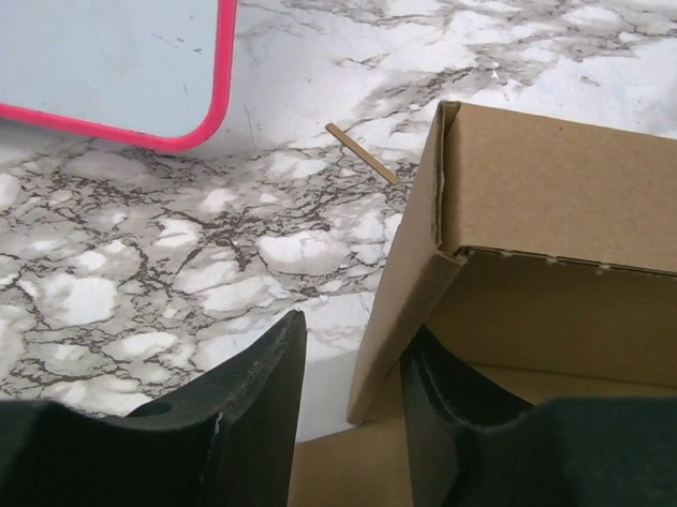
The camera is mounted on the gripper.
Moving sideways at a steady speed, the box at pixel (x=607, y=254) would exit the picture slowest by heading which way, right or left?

Left.

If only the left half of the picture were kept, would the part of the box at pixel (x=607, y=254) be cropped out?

Yes.

